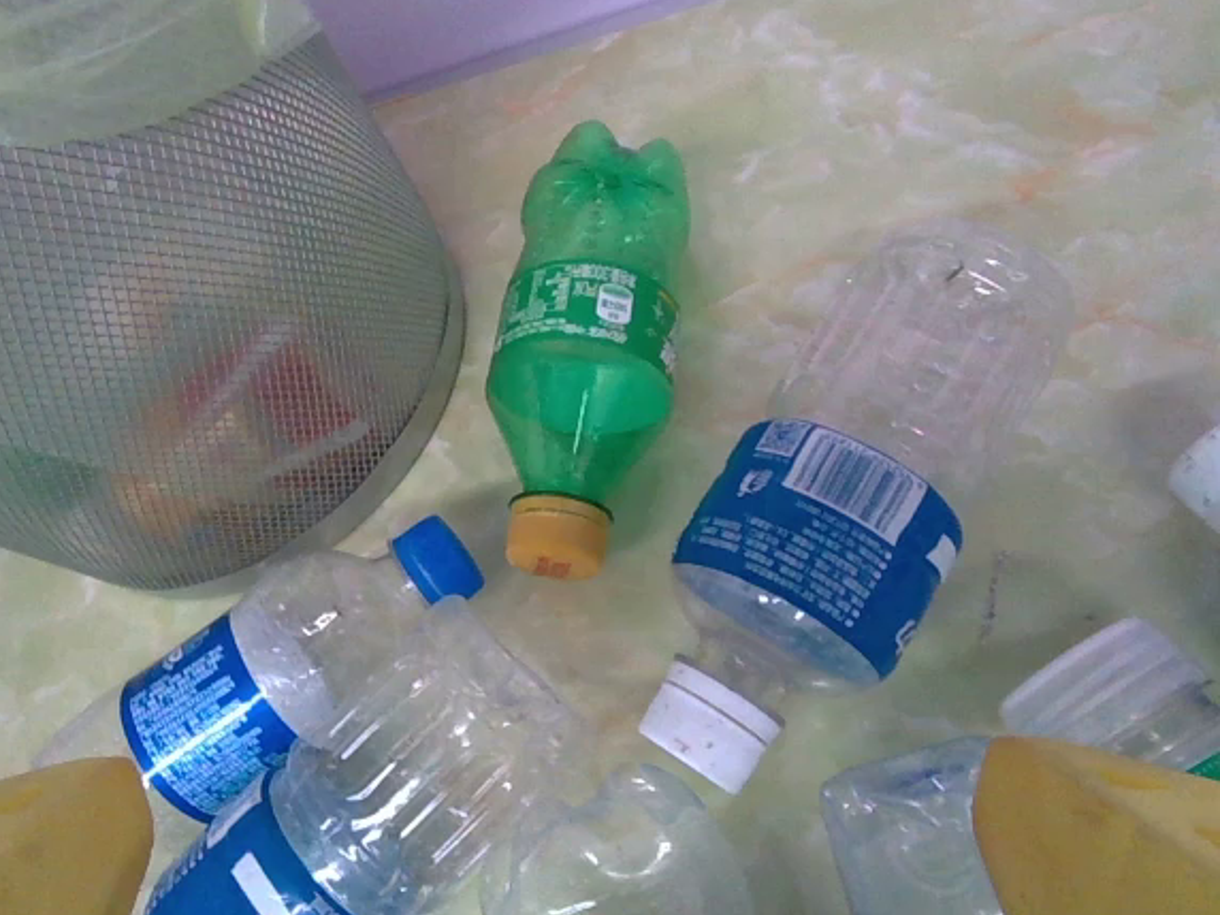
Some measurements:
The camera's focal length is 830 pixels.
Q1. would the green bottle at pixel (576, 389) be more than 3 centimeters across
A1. Yes.

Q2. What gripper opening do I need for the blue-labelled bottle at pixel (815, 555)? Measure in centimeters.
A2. 6.0 centimeters or so.

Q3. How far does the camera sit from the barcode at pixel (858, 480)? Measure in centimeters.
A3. That's 19.8 centimeters.

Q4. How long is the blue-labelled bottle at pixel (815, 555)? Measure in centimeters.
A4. Looks like 15.8 centimeters.

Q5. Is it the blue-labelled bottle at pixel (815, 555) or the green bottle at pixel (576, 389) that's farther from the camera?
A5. Looks like the green bottle.

